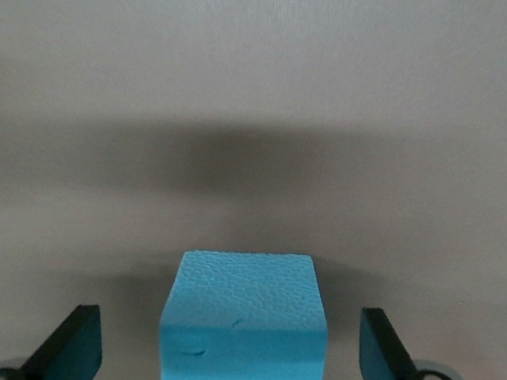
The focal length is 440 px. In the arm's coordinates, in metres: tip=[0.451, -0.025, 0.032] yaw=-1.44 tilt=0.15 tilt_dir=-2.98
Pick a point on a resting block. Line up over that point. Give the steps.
Resting block: at (242, 321)
Spot straight below the gripper: (232, 317)
Offset right in the image: about 0.004 m
Offset up in the image: about 0.007 m
Image right, in the arm's axes = (cos(yaw), sin(yaw)) = (cos(-1.44), sin(-1.44)) = (0.130, -0.991)
Image up, in the arm's axes = (-sin(yaw), cos(yaw)) = (0.991, 0.130)
Move = offset right * image right + offset up * image up = 0.004 * (0.130, -0.991) + 0.007 * (0.991, 0.130) = (0.007, -0.003) m
Goal = tip + move = (0.451, -0.025) + (0.007, -0.003) = (0.458, -0.028) m
Length of the move = sqrt(0.007^2 + (-0.003)^2) = 0.008 m
Lined up to begin with (within 0.02 m)? 0.008 < 0.02, so yes
